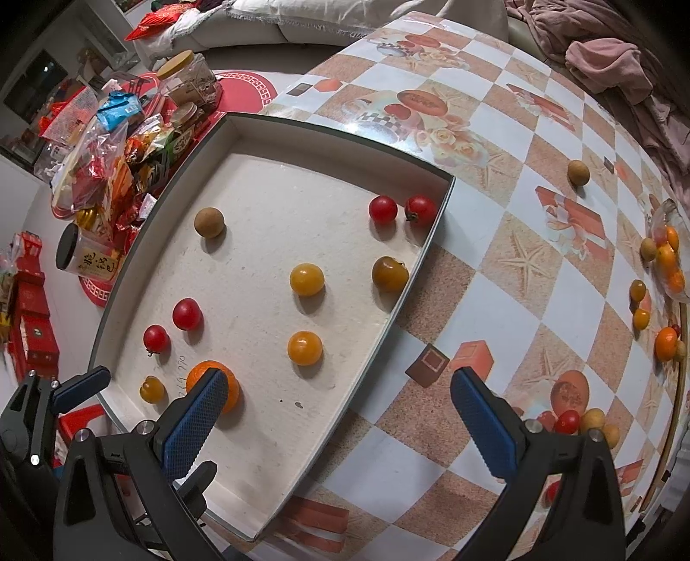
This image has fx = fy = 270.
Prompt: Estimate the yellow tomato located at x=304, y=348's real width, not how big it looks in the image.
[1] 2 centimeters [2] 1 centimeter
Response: [1] 2 centimeters

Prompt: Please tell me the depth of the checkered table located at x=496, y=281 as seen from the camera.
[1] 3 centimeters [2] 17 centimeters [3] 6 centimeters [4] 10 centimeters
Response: [2] 17 centimeters

